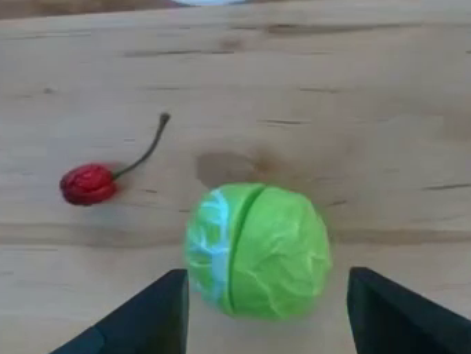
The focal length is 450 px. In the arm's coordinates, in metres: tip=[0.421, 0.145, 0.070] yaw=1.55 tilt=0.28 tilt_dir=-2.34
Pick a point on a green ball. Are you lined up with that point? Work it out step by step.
Green ball: pixel (258, 248)
Spot straight below the gripper: (283, 249)
Gap right in the image ≈ -0.008 m
Gap up in the image ≈ 0.000 m
Image right, in the arm's axes = (cos(yaw), sin(yaw)) = (cos(1.55), sin(1.55)) = (0.021, 1.000)
Image up, in the arm's axes = (-sin(yaw), cos(yaw)) = (-1.000, 0.021)
Move = gap right × image right + gap up × image up = -0.008 × (0.021, 1.000) + 0.000 × (-1.000, 0.021) = (0.000, -0.008) m
Target = tip + move = (0.421, 0.145) + (0.000, -0.008) = (0.421, 0.137) m
Distance to move = √(0.000² + (-0.008)²) = 0.008 m
Lined up (within 0.02 m)? 0.008 < 0.02, so yes
